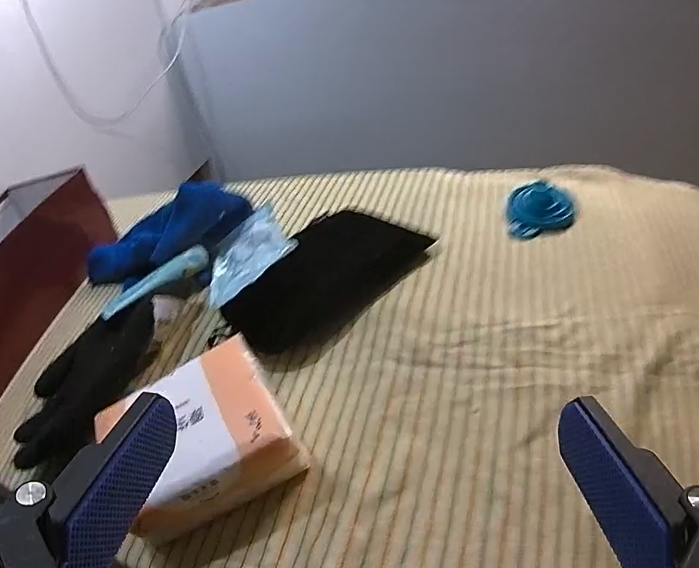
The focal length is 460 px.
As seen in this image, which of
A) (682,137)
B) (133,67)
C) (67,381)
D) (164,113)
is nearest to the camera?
(67,381)

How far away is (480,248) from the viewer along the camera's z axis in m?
0.336

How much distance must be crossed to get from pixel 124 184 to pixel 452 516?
28.48 inches

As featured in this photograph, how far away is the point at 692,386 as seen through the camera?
203mm

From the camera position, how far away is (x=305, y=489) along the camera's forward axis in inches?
8.68

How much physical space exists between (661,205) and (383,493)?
0.330m

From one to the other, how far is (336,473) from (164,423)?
0.146 m

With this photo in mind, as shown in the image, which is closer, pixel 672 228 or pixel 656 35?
pixel 672 228

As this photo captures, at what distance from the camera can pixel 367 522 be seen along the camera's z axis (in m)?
0.200

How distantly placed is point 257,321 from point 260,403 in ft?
0.280

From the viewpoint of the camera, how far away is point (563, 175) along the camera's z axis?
1.264 feet

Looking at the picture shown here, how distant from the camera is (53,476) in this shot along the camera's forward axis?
0.247 meters

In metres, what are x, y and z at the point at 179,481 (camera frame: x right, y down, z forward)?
(-0.080, 0.093, 0.189)

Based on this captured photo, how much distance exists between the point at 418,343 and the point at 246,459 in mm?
129

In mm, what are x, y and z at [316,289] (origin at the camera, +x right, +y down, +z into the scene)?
(-22, 4, 296)

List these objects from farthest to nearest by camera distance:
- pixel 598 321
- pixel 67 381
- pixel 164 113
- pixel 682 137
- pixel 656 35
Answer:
pixel 164 113 > pixel 682 137 > pixel 656 35 > pixel 67 381 > pixel 598 321

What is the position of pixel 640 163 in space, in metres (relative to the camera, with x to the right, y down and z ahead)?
(0.506, -0.207, 0.658)

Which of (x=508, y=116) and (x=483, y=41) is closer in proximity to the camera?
(x=483, y=41)

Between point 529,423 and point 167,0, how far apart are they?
2.982ft

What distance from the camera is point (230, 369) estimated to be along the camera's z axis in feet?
0.778

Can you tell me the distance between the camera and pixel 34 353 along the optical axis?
361 millimetres

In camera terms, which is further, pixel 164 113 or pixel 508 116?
pixel 164 113

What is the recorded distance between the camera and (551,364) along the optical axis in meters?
0.243
